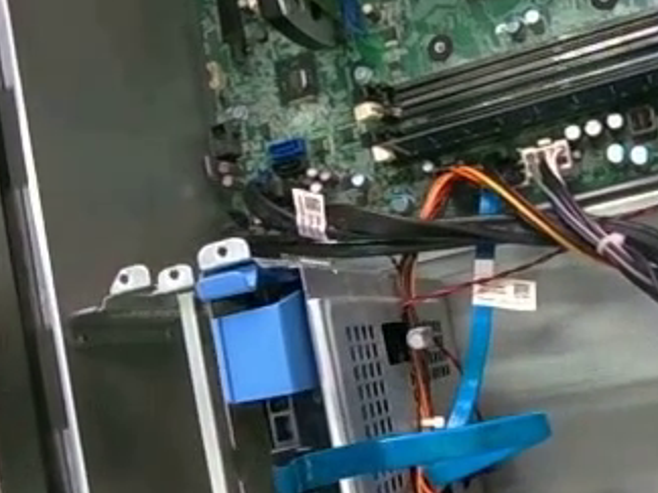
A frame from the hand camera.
(1) The surface at (496, 98) and the surface at (191, 274): which is further from the camera?
[A] the surface at (496, 98) [B] the surface at (191, 274)
Solution: [A]
(2) the surface at (457, 118) or the surface at (514, 238) nearer to camera
[A] the surface at (514, 238) [B] the surface at (457, 118)
Solution: [A]
(3) Work out how much farther the surface at (636, 374) lies from the camera than the surface at (303, 441) does.
[A] 0.103 m [B] 0.185 m [C] 0.334 m [D] 0.603 m
Solution: [A]
(4) Estimate, in the real 3D scene, the distance from the surface at (191, 274) to the surface at (496, 98).
[A] 0.171 m [B] 0.303 m
Solution: [A]
